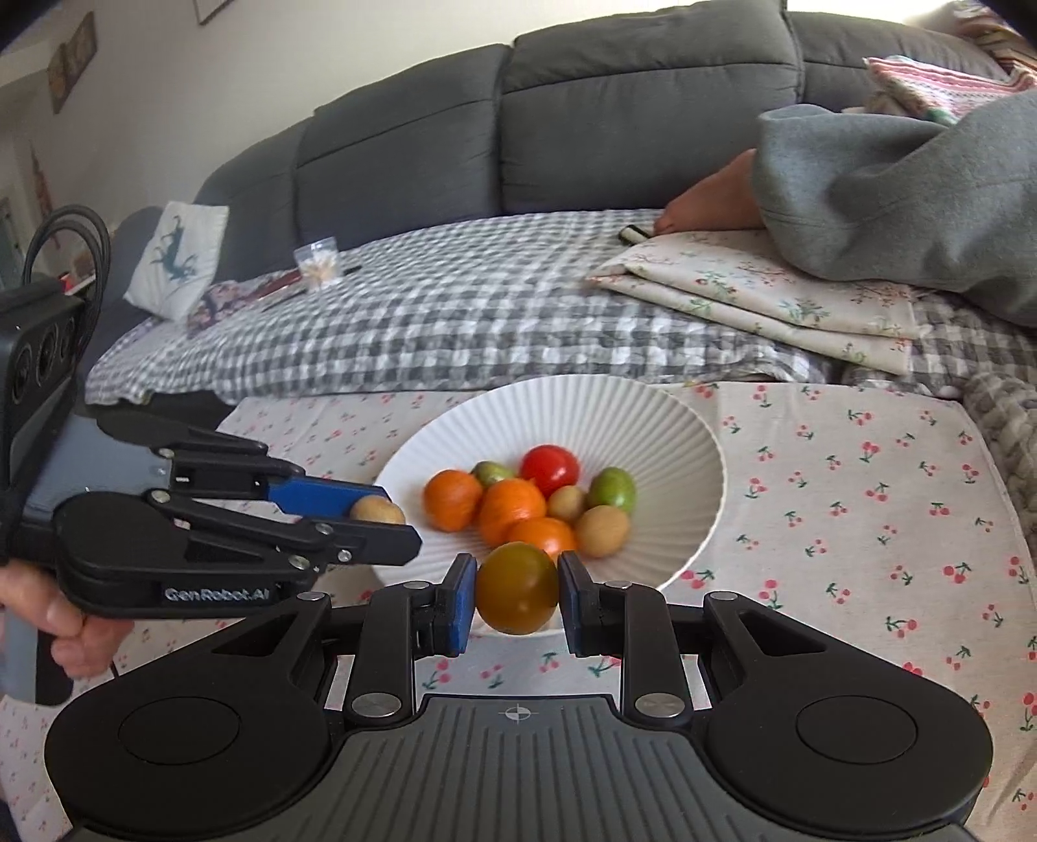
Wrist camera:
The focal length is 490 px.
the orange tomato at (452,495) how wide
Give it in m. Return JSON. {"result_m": 0.034}
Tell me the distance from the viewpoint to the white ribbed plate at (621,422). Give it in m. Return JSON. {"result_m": 0.326}
